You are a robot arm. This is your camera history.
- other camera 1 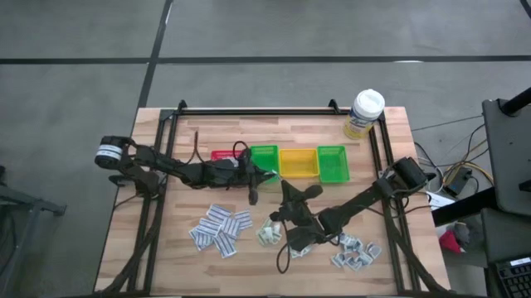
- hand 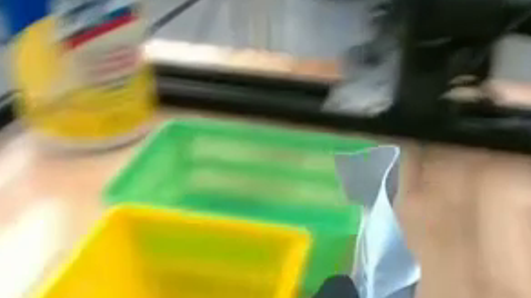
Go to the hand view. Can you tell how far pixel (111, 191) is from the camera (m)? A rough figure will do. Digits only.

0.35

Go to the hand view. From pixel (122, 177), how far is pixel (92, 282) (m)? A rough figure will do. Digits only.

0.08

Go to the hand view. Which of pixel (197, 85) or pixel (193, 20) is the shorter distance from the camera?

pixel (197, 85)

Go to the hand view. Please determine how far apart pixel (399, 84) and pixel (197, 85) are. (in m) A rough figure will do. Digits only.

0.20

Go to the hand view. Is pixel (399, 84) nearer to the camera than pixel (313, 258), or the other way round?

pixel (313, 258)

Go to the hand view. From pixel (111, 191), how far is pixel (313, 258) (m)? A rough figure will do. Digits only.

0.12

